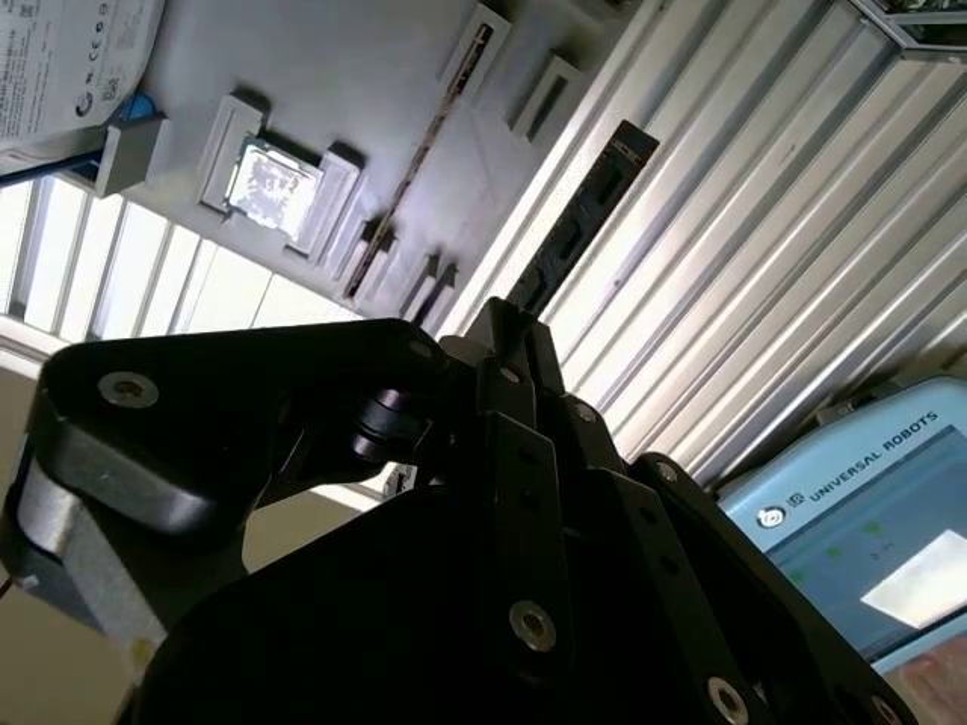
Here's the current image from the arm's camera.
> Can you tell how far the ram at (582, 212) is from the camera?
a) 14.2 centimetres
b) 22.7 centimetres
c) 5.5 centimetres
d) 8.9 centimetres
a)
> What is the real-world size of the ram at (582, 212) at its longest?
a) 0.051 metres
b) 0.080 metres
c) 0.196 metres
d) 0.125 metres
a)
